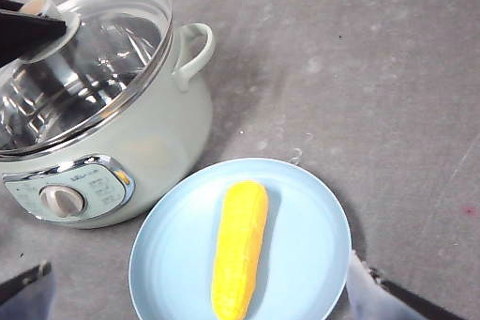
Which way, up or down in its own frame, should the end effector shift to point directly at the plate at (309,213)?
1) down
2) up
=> 1
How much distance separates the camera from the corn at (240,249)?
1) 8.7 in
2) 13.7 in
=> 2
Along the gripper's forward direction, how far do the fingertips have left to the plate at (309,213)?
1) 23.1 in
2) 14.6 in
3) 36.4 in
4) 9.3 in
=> 4
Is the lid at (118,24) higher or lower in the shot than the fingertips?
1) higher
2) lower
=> 1
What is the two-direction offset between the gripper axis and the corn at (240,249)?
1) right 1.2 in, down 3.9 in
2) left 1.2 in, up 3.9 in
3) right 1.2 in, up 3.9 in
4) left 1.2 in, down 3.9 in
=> 1
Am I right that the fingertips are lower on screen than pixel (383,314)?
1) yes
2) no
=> 2
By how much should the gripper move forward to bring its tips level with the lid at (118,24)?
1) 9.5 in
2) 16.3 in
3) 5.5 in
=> 2
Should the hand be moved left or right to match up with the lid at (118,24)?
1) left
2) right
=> 1
